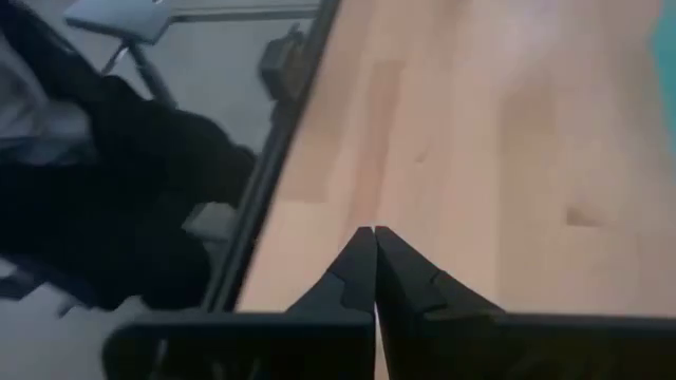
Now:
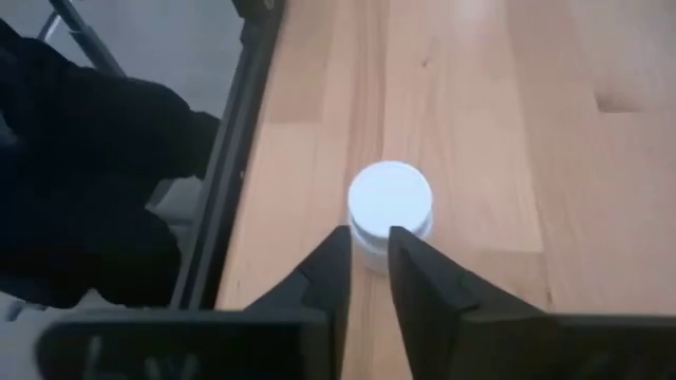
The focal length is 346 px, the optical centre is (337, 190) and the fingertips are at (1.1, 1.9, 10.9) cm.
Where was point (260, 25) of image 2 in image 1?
[286, 108]
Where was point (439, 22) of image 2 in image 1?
[439, 122]
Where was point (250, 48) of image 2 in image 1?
[277, 126]
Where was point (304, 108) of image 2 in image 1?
[314, 190]
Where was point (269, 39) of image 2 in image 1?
[291, 124]
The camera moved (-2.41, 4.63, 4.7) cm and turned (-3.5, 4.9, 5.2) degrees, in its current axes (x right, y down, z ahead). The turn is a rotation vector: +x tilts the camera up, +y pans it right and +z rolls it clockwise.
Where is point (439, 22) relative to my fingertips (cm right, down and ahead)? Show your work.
Match in image 1: (439, 122)
Lens distortion: small
Corrected for the turn = (439, 122) rotated by (3.5, -4.9, -5.2) degrees = (401, 94)
Shift in y = 94 − 22 = 72 px
Pixels from centre = 94 − 190 = -96 px
Depth = (focal length × move down − pixels from centre × move ahead) ÷ shift = (346 × 4.63 − (-96) × 4.7) ÷ 72 = (1601.98 − (-451.2)) ÷ 72 = 2053.18 ÷ 72 = 28.5 cm
Right of the camera ≈ 8.5 cm
Down from the camera ≈ -14.0 cm
From the fingertips = (right, down, depth) − fingertips = (8.5, -14.0, 28.5) − (1.1, 1.9, 10.9) = (7.4, -15.9, 17.6) cm
Is that point where the fingertips would close? no
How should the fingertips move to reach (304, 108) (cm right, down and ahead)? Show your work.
Match in image 1: (314, 190)
Lens distortion: small
Corrected for the turn = (314, 190) rotated by (3.5, -4.9, -5.2) degrees = (283, 172)
Shift in y = 172 − 108 = 64 px
Pixels from centre = 172 − 190 = -18 px
Depth = (focal length × move down − pixels from centre × move ahead) ÷ shift = (346 × 4.63 − (-18) × 4.7) ÷ 64 = (1601.98 − (-84.6)) ÷ 64 = 1686.58 ÷ 64 = 26.4 cm
Right of the camera = (x − centre x) × depth ÷ focal length = (304 − 337) × 26.4 ÷ 346 = -2.5 cm
Down from the camera = (y − centre y) × depth ÷ focal length = (108 − 190) × 26.4 ÷ 346 = -6.3 cm
From the fingertips = (right, down, depth) − fingertips = (-2.5, -6.3, 26.4) − (1.1, 1.9, 10.9) = (-3.6, -8.2, 15.5) cm
Is that point where the fingertips would close? no
